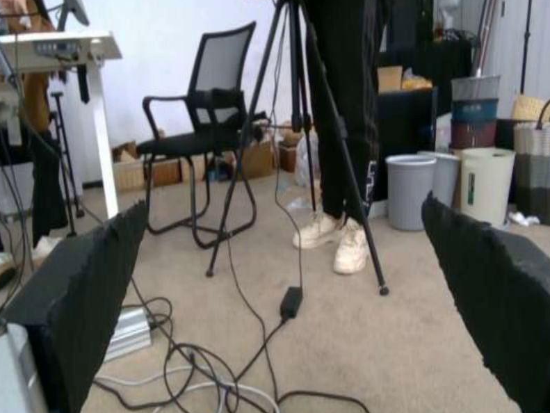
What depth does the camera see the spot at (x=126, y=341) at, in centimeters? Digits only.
100.8
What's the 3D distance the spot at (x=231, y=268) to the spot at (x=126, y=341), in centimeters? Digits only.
55.5
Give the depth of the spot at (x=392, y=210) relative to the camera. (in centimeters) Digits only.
175.6
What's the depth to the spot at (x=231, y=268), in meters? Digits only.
1.487
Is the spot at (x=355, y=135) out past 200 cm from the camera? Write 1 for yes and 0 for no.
0
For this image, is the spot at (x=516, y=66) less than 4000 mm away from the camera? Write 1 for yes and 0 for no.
1
